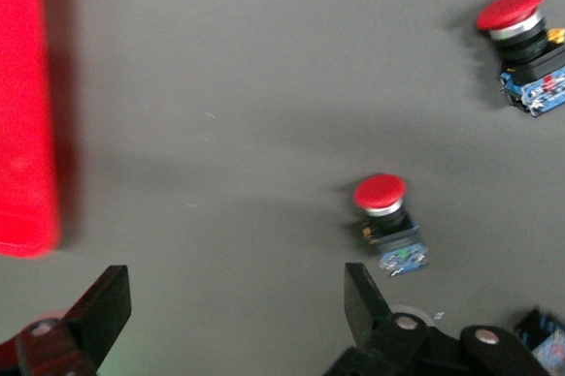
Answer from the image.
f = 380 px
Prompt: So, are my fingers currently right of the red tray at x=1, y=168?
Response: Yep

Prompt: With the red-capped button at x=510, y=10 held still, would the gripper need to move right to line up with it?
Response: Yep

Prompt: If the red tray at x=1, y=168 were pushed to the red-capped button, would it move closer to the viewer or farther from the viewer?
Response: closer

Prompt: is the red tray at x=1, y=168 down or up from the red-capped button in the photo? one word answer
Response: down

